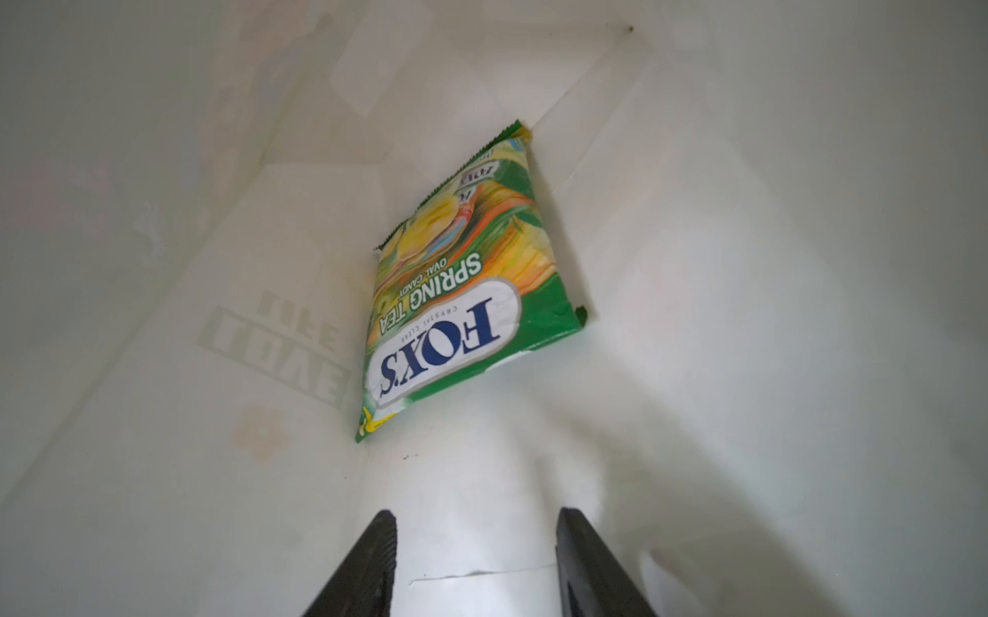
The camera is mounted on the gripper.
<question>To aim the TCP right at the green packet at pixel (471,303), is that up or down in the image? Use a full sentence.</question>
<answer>In my own camera frame, to point at the green packet at pixel (471,303) I have to go up.</answer>
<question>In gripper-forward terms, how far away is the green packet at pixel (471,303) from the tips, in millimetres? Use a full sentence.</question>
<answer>For the fingertips to be even with the green packet at pixel (471,303), the arm must advance 84mm.</answer>
